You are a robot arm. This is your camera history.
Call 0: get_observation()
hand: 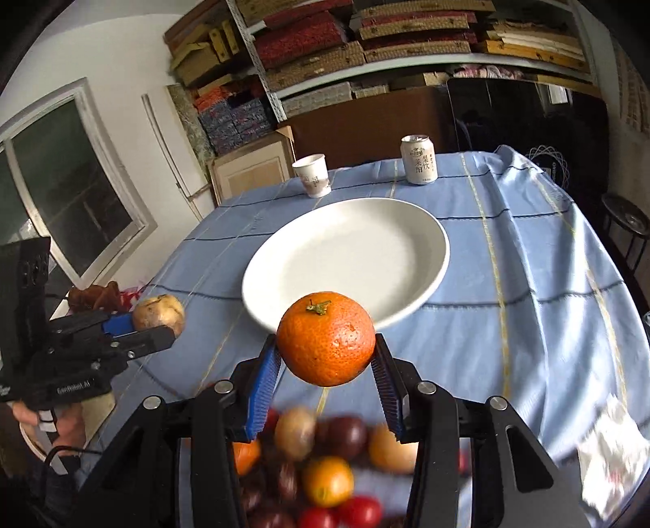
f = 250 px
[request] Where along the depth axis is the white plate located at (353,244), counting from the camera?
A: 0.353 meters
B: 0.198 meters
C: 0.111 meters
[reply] A
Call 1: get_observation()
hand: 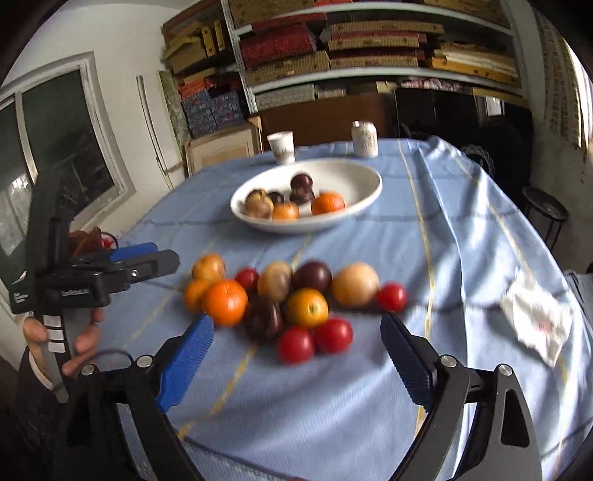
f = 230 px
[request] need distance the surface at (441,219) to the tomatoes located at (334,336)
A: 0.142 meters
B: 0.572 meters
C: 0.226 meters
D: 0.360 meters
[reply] C
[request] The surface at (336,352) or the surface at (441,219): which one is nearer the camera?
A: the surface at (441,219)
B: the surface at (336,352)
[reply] B
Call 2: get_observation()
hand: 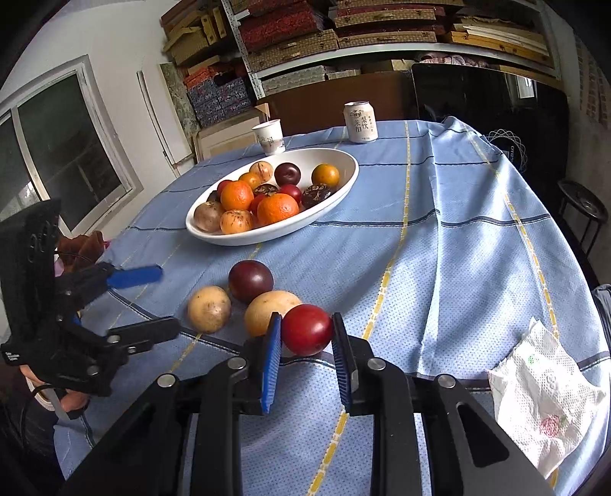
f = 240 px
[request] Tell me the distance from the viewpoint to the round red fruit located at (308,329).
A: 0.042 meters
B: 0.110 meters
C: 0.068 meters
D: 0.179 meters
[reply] B
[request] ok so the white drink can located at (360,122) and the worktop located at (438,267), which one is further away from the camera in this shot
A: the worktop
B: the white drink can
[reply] B
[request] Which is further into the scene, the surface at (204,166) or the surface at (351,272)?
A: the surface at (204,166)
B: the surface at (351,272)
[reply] A
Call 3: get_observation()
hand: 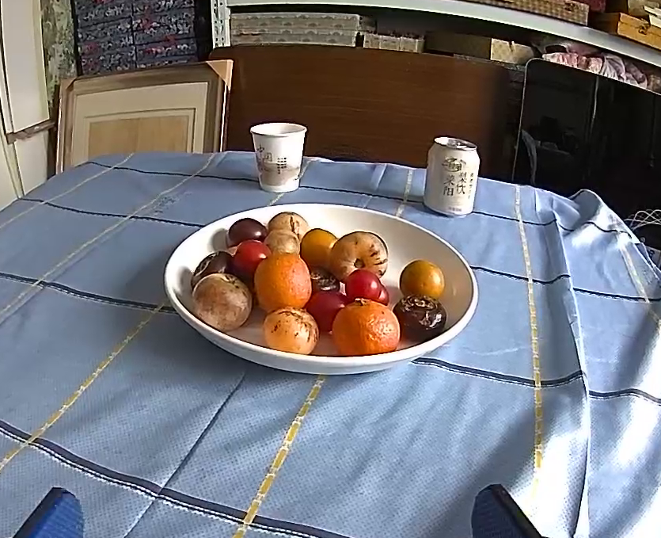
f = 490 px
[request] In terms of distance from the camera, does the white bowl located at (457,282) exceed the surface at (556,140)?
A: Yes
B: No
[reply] B
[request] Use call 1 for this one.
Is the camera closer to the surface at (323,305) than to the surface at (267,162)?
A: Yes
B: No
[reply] A
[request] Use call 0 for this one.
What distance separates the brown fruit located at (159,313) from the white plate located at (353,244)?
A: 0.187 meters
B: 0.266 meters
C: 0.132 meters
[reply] B
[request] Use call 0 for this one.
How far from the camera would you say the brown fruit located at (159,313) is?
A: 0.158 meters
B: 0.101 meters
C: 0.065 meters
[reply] A
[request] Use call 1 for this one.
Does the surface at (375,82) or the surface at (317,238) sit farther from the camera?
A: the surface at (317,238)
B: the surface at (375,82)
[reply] B
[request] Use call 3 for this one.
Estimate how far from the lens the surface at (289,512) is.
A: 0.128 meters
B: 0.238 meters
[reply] B
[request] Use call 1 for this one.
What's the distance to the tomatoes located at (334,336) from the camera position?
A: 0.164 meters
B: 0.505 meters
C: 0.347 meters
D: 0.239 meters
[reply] A
